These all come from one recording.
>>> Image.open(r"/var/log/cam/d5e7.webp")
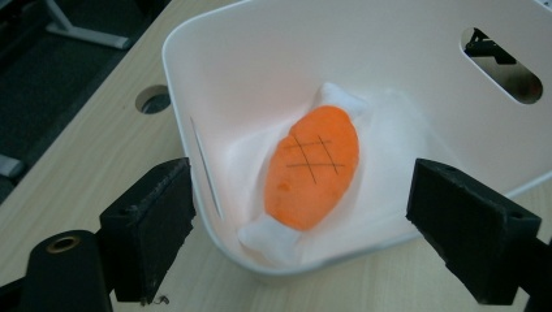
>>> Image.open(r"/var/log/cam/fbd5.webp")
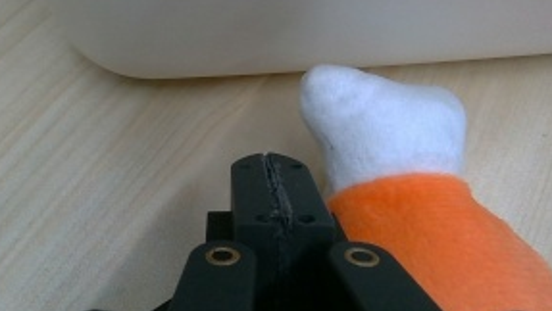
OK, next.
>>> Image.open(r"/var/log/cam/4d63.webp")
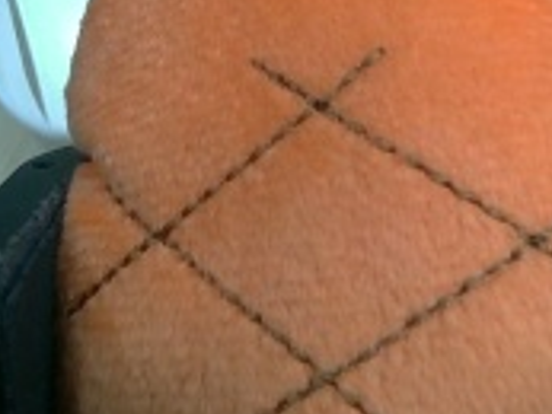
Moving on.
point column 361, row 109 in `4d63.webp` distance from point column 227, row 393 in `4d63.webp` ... 3 cm
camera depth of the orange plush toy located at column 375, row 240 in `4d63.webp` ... 6 cm
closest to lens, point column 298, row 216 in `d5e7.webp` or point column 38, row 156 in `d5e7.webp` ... Point column 298, row 216 in `d5e7.webp`
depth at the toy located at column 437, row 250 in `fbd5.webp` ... 8 cm
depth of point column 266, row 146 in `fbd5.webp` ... 14 cm
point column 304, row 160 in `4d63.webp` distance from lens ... 7 cm
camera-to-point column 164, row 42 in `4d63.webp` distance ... 7 cm
